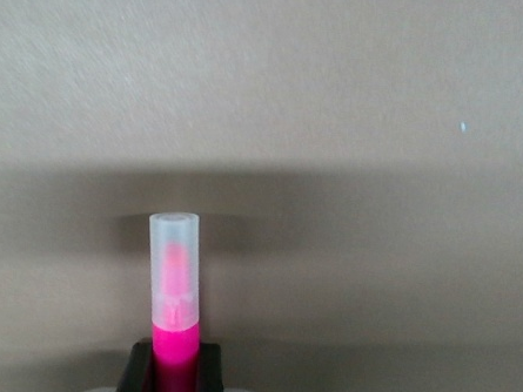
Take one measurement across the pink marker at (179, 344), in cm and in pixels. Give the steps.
Physical size ~ 1.5 cm
Endpoints: (153, 344), (198, 344)
Size in pixels = 198 - 153 = 45 px
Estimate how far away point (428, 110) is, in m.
0.153
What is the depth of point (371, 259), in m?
0.161
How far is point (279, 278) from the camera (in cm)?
16.0
